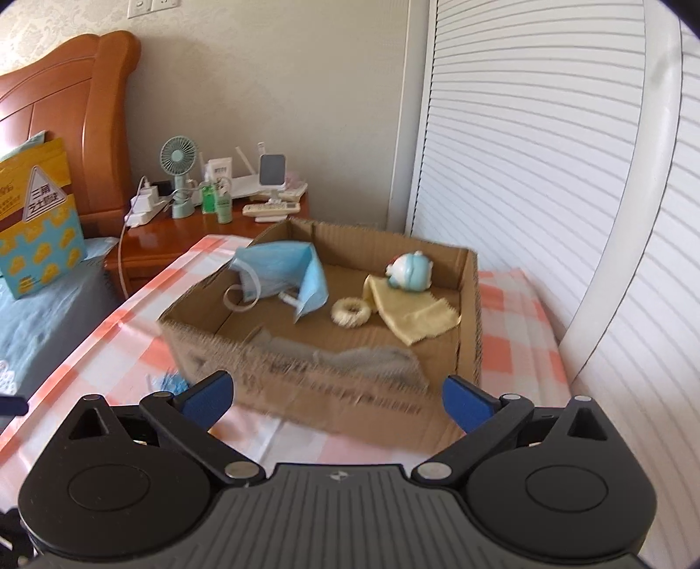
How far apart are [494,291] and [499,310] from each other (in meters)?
0.044

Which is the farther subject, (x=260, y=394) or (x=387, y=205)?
(x=387, y=205)

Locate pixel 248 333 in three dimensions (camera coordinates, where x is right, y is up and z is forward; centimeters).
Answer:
(-9.2, -3.3, 32.2)

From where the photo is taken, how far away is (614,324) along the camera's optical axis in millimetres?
263

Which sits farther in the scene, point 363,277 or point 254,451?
point 363,277

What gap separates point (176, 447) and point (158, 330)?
0.329 metres

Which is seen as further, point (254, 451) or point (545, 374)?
point (545, 374)

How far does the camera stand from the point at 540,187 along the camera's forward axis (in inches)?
16.37

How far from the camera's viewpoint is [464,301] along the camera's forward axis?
36.1 centimetres

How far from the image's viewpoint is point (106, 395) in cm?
26.0

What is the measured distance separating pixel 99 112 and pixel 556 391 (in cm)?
107.7

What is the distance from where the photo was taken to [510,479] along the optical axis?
4.9cm

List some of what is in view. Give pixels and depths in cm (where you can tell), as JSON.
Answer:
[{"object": "yellow-blue package", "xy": [36, 214]}, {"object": "yellow cloth", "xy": [415, 317], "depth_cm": 35.0}, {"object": "small plush toy", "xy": [409, 271], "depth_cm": 37.4}, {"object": "cream ring", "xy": [350, 312]}, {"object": "wooden headboard", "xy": [66, 113]}, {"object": "grey cloth", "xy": [371, 357], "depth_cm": 28.2}]

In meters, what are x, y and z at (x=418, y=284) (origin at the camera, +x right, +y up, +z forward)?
(0.094, 0.020, 0.378)

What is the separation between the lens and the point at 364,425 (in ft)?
0.747

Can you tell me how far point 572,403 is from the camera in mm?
74

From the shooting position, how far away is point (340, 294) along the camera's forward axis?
1.292ft

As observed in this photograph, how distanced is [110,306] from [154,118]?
58.4 centimetres
